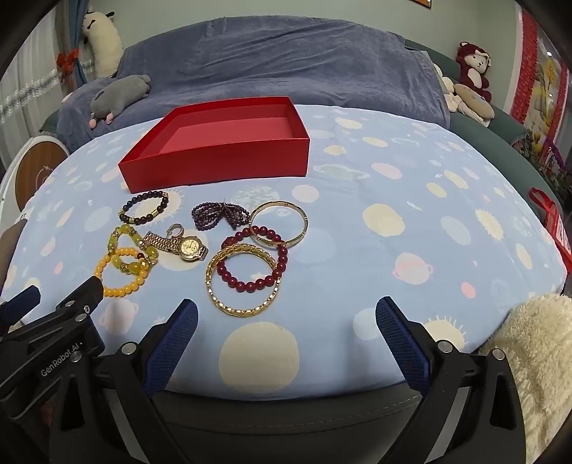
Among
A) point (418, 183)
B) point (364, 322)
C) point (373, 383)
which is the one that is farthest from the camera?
point (418, 183)

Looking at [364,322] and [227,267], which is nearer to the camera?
[364,322]

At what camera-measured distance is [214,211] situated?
209mm

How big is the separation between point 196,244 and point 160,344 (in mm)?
120

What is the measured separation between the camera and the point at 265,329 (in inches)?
5.57

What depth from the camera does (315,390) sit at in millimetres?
116

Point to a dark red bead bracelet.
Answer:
[256, 261]

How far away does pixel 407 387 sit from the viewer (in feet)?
0.36

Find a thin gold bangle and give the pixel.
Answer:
[279, 223]

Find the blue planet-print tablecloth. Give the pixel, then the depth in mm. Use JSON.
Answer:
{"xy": [393, 200], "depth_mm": 237}

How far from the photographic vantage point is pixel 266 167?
24.5 centimetres

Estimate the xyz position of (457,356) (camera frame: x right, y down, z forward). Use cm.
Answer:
(6.2, 4.2, 5.4)

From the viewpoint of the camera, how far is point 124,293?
148mm

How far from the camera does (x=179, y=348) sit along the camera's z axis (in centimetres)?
8.6

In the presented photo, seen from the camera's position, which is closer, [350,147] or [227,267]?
[227,267]

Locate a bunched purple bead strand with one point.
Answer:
(220,214)

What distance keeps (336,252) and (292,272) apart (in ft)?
0.14

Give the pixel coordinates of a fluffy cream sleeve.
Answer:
(536,353)

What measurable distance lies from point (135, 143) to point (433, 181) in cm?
57.2

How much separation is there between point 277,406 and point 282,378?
1.9cm

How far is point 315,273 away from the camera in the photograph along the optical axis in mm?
172

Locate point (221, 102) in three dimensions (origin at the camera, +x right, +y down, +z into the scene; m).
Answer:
(-0.132, -0.275, 0.366)

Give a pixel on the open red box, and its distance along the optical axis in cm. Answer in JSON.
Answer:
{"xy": [215, 146], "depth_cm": 21.6}
